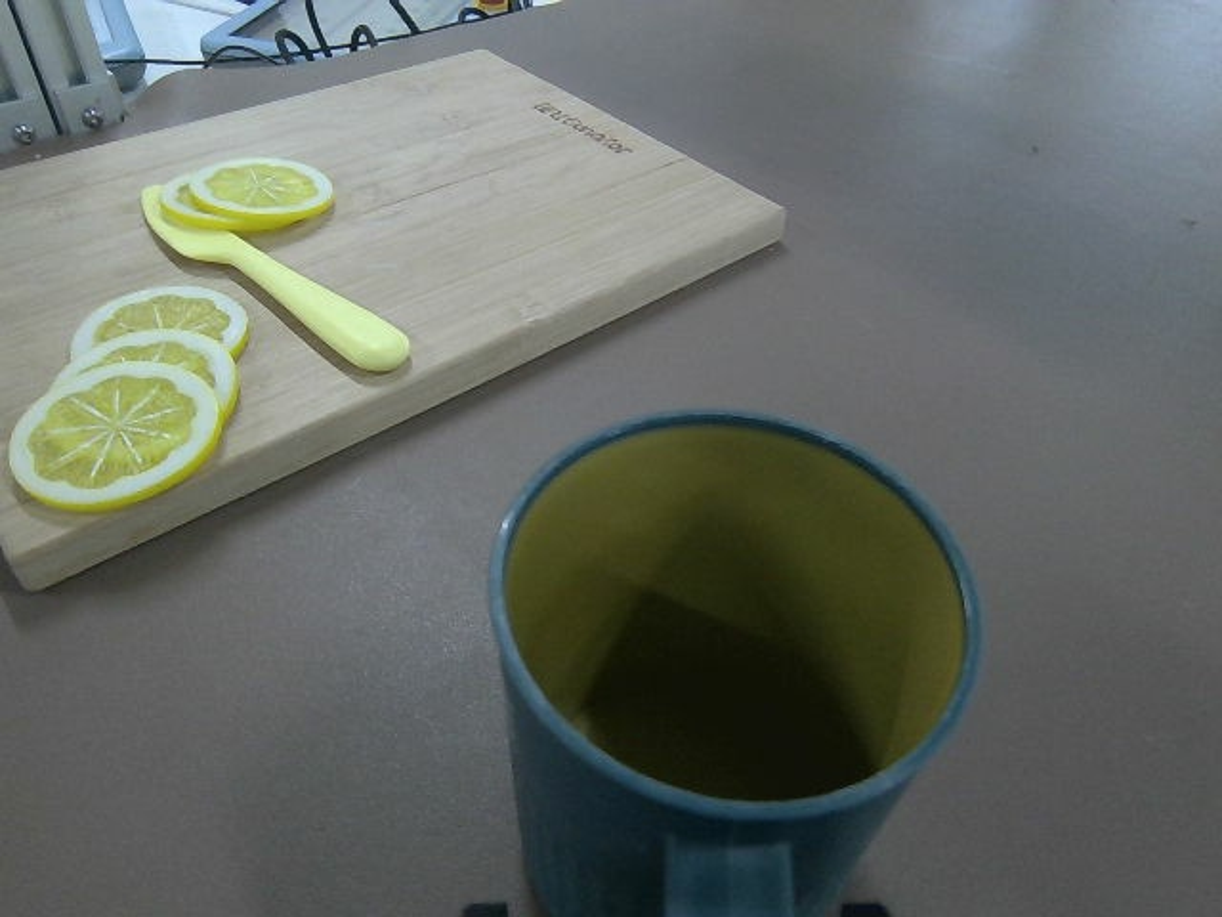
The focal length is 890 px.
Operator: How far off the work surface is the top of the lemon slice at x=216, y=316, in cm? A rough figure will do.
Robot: 2
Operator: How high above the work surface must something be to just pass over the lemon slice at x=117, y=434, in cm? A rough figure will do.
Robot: 3
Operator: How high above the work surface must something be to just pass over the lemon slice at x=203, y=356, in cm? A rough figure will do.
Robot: 3
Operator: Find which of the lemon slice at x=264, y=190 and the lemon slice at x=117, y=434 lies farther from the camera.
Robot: lemon slice at x=264, y=190
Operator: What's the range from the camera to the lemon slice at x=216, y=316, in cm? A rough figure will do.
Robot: 32
